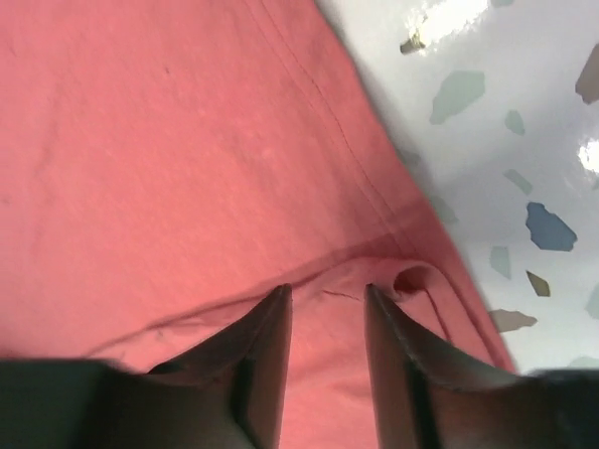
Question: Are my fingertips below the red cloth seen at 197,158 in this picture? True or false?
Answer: True.

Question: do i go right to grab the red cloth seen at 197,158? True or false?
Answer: False.

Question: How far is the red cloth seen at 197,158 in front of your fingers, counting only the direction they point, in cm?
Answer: 6.8 cm.

